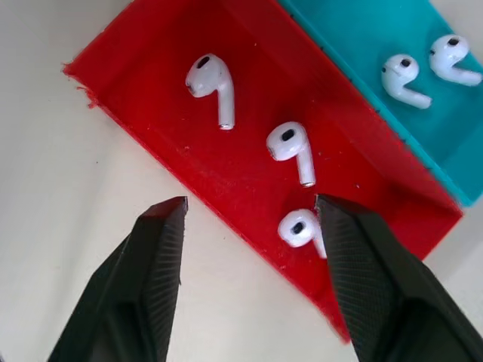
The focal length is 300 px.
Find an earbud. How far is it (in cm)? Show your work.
Location: (208, 75)
Edges: (195, 63), (234, 109)
Span in pixels = sqrt((234 - 195)**2 + (109 - 63)**2) = 60 px
Real span ~ 3.2 cm
Depth = focal length * real span / span in pixels = 300 * 3.2 / 60 = 16.0 cm
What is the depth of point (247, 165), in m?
0.183
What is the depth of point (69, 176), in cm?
17.3
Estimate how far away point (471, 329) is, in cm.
6.0
